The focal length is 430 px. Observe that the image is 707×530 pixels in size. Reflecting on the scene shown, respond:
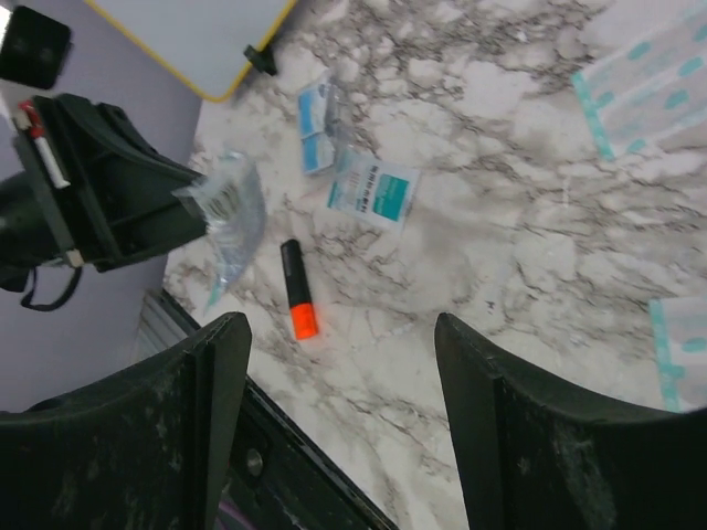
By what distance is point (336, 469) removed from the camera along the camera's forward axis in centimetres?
42.1

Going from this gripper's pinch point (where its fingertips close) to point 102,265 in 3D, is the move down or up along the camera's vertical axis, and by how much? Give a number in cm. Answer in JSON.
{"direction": "up", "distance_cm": 2.1}

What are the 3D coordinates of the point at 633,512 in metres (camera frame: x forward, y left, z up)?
(0.047, -0.030, -0.027)

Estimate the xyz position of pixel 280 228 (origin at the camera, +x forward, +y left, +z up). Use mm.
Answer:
(491, 87, 45)

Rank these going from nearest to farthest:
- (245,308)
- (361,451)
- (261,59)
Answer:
(361,451) → (261,59) → (245,308)

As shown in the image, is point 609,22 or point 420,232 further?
point 420,232

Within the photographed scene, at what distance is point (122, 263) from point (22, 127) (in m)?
0.087

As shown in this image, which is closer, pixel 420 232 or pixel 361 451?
pixel 420 232

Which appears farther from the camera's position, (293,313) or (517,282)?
(293,313)

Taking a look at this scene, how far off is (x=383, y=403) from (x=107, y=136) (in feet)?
0.954

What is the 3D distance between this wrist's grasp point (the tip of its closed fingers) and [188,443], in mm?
65

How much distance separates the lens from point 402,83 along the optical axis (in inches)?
14.99

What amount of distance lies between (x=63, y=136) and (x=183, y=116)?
1.492 ft

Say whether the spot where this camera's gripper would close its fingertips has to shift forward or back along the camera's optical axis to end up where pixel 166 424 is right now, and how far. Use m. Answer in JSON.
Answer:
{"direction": "back", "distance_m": 0.063}

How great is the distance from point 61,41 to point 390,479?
15.74 inches

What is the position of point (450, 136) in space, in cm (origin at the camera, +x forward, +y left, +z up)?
(34.6, -7.5, 10.6)

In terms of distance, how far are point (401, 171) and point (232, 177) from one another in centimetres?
18.8

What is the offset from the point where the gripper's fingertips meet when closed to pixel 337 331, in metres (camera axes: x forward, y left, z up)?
(0.275, 0.013, -0.043)

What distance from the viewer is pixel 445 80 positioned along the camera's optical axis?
35.1 cm

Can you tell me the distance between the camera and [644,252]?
25.4 cm

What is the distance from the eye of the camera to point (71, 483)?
0.059 m

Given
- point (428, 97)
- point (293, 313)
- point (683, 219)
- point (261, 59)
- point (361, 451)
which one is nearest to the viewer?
point (683, 219)

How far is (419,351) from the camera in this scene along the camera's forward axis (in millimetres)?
359

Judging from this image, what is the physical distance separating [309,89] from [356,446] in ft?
1.161

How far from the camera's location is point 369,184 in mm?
397

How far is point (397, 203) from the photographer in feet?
1.230

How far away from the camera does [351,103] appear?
42.1 centimetres
